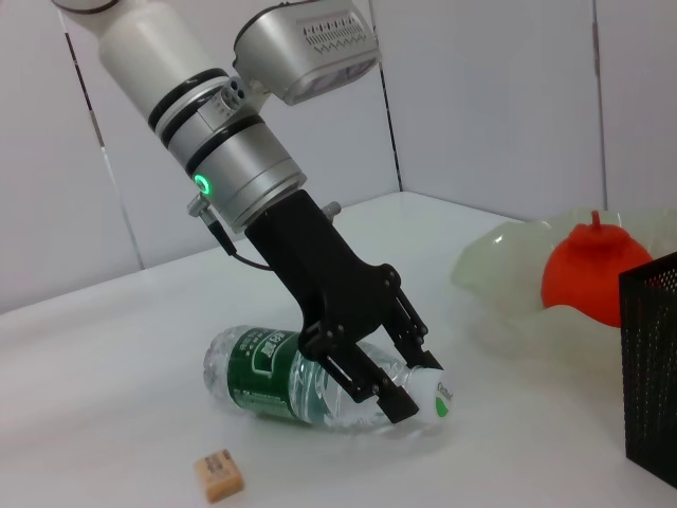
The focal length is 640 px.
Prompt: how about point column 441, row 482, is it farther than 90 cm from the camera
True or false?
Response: False.

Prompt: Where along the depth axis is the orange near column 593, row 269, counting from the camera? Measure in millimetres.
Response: Roughly 481 mm.

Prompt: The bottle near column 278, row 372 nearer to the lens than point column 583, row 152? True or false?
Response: True.

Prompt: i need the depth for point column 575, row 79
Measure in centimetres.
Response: Roughly 62.2 cm.

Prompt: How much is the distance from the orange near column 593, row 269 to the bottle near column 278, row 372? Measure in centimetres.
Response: Roughly 24.5 cm.

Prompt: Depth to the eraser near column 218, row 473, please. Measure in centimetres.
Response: Roughly 39.4 cm.

